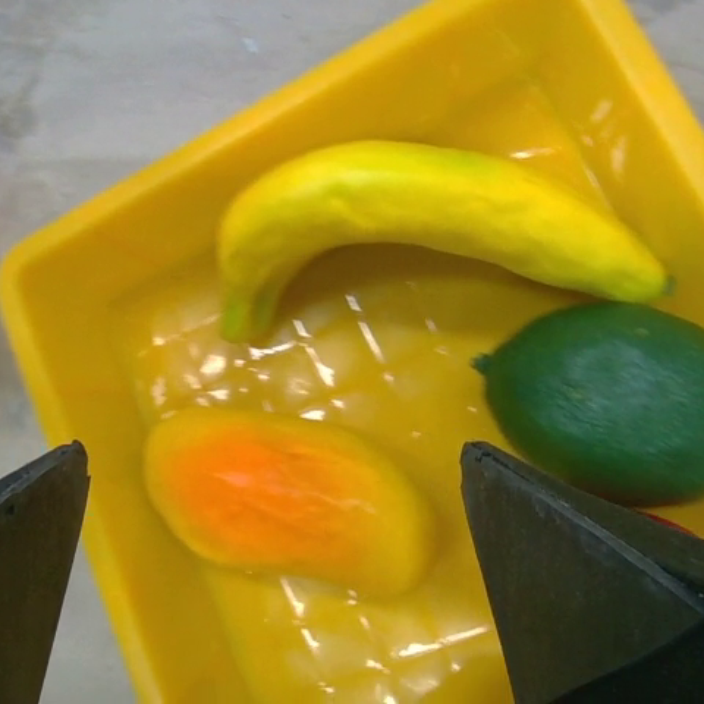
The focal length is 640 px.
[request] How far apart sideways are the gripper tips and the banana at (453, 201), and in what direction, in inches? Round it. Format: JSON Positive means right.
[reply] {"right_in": 2}
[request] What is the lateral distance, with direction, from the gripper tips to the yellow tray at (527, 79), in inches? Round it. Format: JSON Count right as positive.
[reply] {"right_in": 4}
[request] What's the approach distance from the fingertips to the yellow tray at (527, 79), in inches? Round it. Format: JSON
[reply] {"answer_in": 7}
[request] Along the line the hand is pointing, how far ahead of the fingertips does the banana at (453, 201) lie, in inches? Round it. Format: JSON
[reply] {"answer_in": 4}
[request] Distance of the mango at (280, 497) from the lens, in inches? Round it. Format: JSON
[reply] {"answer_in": 9}
